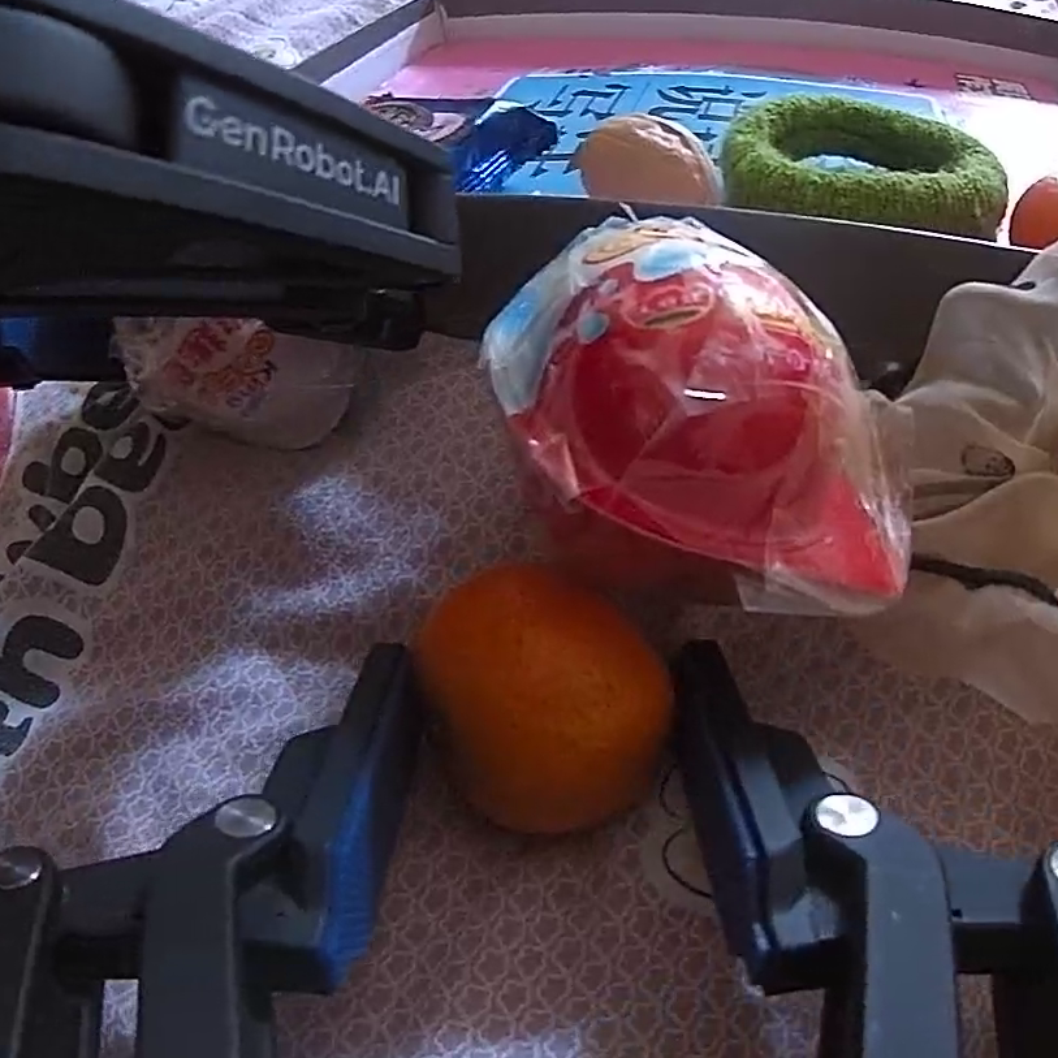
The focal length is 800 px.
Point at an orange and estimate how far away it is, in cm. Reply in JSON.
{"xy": [543, 720], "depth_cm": 9.8}
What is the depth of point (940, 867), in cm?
6.6
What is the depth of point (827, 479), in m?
0.092
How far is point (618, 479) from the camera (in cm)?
9.0
